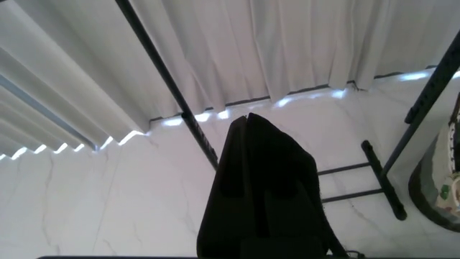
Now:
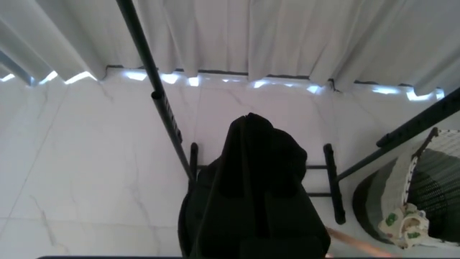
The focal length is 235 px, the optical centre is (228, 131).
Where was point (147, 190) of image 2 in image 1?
[200, 219]
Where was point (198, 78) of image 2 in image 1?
[227, 111]
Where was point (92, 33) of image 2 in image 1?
[134, 96]
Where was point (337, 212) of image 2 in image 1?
[394, 207]
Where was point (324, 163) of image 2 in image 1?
[366, 160]
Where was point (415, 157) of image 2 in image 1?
[452, 124]
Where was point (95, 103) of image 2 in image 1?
[145, 153]
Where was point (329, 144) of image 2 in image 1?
[366, 141]
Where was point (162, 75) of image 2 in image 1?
[195, 115]
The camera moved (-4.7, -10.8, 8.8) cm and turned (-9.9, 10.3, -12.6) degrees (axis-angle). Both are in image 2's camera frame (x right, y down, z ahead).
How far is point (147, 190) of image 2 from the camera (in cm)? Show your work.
In image 1: (200, 219)
Lens distortion: small
Without the rotation = (200, 219) rotated by (9.9, -10.3, 12.6) degrees = (144, 165)
Shift in y = 165 - 190 = -25 px
Pixels from centre = 165 - 131 = 34 px
Depth = (focal length · move down - pixels from centre · move ahead) / shift = (235 · (-10.8) - 34 · 8.8) / (-25) = (-2538 - 299.2) / (-25) = -2837.2 / (-25) = 113.5 cm
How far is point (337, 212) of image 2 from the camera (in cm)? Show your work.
In image 1: (394, 207)
Lens distortion: small
Without the rotation = (394, 207) rotated by (9.9, -10.3, 12.6) degrees = (319, 185)
Shift in y = 185 - 212 = -27 px
Pixels from centre = 185 - 131 = 54 px
Depth = (focal length · move down - pixels from centre · move ahead) / shift = (235 · (-10.8) - 54 · 8.8) / (-27) = (-2538 - 475.2) / (-27) = -3013.2 / (-27) = 111.6 cm
